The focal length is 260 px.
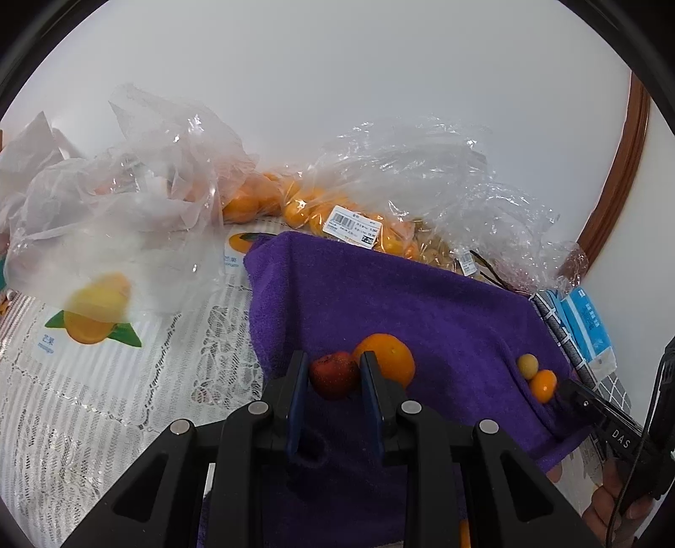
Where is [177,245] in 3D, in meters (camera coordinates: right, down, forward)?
(-0.139, -0.042, 0.200)

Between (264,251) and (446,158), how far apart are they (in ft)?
0.985

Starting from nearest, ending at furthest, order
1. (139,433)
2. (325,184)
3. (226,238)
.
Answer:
(139,433), (226,238), (325,184)

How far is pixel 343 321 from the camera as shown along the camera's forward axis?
0.196 metres

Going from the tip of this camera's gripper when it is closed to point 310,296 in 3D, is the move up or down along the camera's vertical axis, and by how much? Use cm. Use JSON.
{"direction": "up", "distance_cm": 3.2}

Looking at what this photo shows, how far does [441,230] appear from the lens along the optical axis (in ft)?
1.043

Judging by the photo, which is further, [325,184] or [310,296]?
[325,184]

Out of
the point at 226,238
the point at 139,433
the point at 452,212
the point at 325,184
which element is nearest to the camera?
the point at 139,433

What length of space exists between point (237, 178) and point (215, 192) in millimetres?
113

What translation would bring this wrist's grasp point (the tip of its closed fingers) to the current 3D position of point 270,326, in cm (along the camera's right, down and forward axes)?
(-3.3, -1.7, 0.4)

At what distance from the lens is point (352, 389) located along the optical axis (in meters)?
0.113

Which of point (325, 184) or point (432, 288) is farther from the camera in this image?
point (325, 184)

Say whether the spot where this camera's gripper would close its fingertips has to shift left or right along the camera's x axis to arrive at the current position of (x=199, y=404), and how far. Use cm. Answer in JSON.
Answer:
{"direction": "left", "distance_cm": 7.3}

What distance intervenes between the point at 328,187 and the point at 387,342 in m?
0.209

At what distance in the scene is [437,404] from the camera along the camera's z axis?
0.537ft

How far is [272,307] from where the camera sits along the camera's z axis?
0.145m

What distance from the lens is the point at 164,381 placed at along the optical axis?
0.394 feet

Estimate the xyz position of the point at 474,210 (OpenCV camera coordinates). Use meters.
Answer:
(0.213, -0.125, 0.337)

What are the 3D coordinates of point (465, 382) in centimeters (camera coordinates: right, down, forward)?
(11.0, 7.4, 18.7)

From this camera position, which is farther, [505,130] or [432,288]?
[505,130]

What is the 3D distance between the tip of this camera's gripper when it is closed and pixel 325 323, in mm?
60

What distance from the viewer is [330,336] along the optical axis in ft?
0.597

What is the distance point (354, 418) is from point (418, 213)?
27.4 centimetres

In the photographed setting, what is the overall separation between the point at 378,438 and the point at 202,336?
129mm

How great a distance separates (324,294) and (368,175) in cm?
19.0

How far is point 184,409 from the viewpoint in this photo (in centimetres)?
11.4

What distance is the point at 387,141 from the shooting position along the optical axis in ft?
0.985
